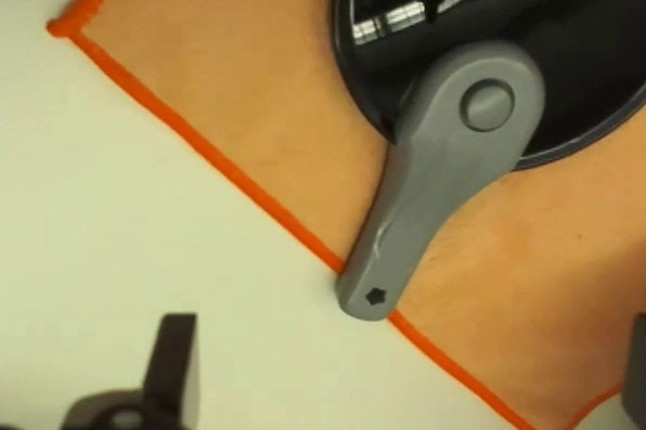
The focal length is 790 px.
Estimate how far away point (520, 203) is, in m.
0.297
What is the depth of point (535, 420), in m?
0.355
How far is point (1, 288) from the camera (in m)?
0.301
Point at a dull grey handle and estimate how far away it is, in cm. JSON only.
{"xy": [470, 114], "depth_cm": 25.4}
